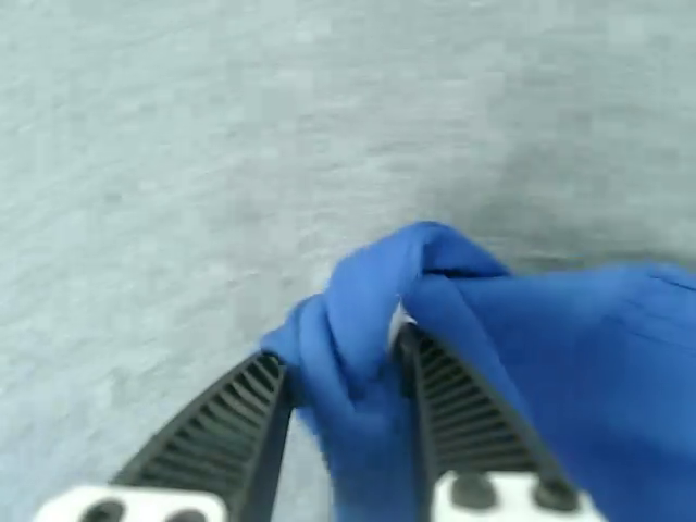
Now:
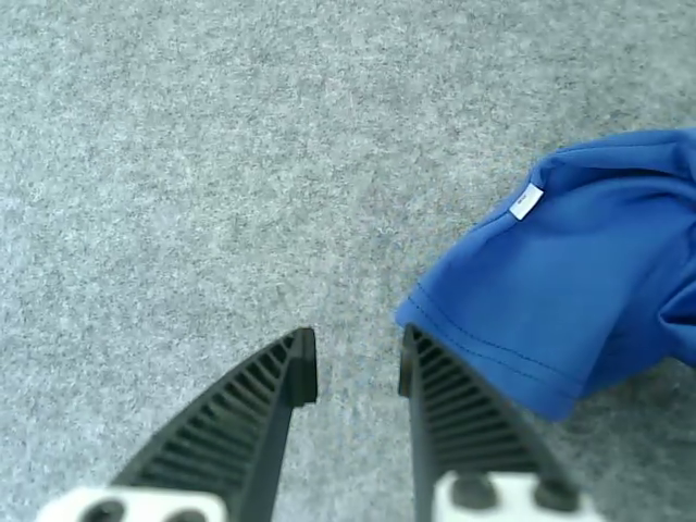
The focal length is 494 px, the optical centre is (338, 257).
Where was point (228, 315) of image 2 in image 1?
hidden
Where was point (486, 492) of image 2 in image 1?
on the gripper
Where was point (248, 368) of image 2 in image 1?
on the gripper
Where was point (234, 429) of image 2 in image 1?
on the gripper
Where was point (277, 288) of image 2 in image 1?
hidden
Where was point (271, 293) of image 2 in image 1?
hidden
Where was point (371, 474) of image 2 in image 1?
out of view
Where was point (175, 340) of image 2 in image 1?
hidden
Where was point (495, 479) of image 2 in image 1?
on the gripper
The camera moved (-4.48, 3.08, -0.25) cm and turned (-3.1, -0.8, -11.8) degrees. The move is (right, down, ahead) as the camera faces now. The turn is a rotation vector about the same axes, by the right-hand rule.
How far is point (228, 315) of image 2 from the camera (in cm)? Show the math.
Match in image 1: hidden, so can't triangulate
Estimated depth ≈ 21.9 cm
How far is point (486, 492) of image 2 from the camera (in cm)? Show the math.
Match in image 1: it moves with the camera, so can't triangulate
Estimated depth ≈ 7.5 cm
